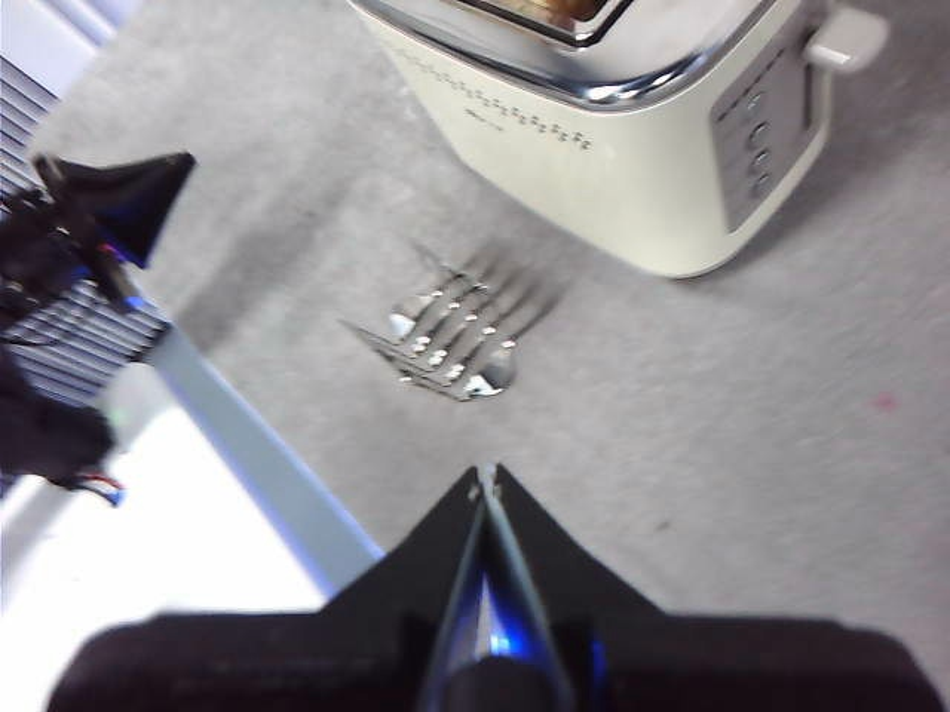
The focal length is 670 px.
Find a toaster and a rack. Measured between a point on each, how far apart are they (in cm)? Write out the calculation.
Toaster: pixel (624, 120), depth ≈ 28.2 cm
Rack: pixel (453, 334), depth ≈ 48.2 cm
Difference across the image ≈ 11.7 cm
Depth difference = 48.2 − 28.2 = 20.0 cm
Total distance = √(difference across the image² + depth difference²) = √(11.7² + 20.0²) = 23.2 cm
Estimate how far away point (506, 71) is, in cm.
30.9
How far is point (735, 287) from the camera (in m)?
0.41
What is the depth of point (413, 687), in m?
0.06
